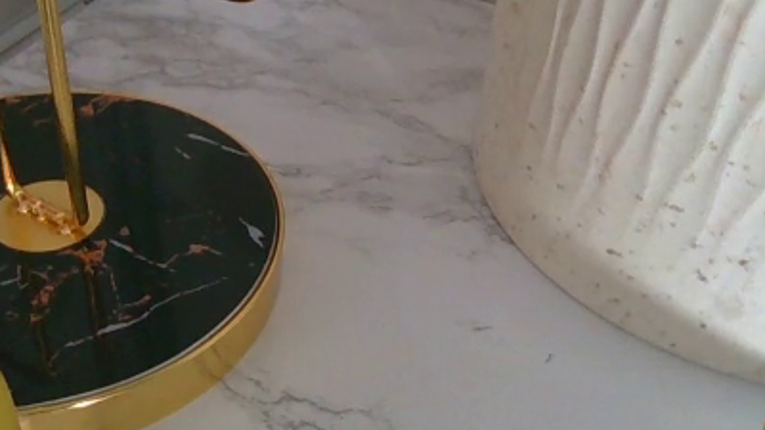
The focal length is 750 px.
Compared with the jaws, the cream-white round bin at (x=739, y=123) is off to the right.
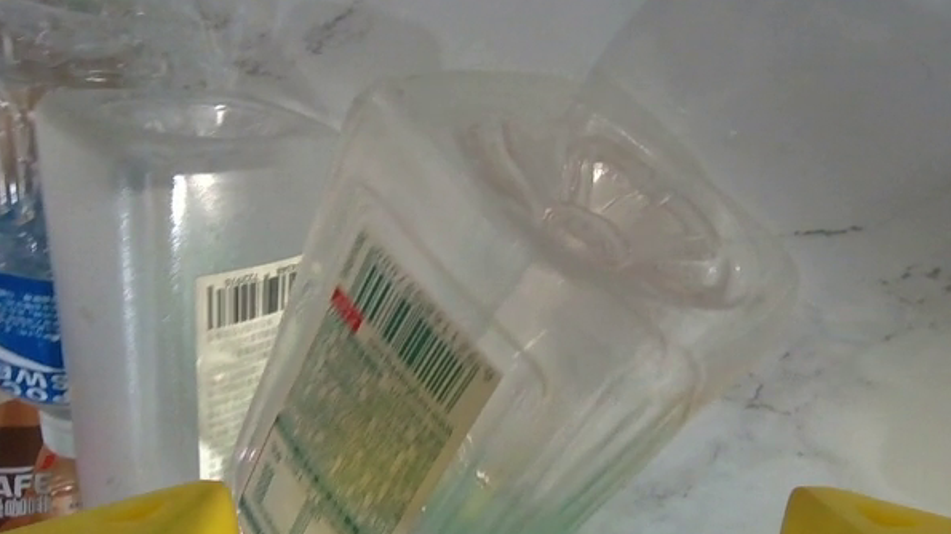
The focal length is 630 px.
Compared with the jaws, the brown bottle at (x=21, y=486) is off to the left.
